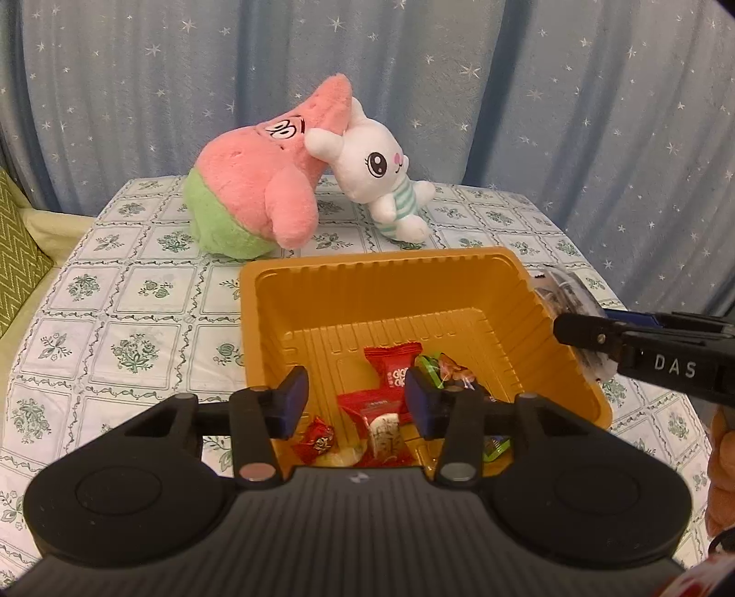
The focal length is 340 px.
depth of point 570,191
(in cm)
70.5 cm

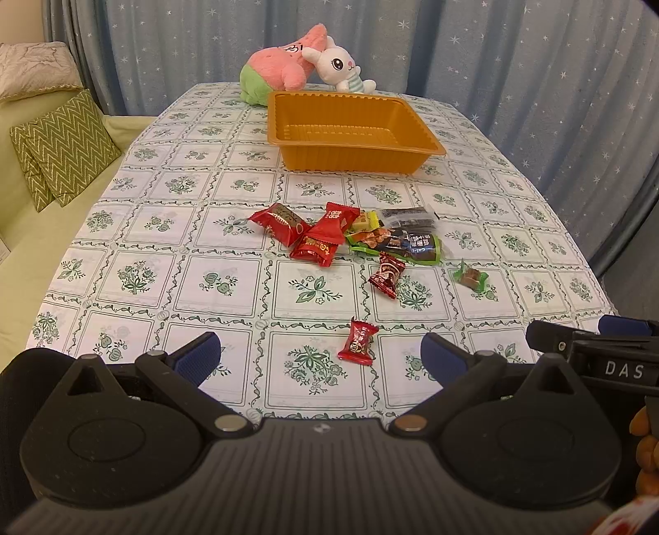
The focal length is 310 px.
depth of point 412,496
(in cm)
3.9 cm

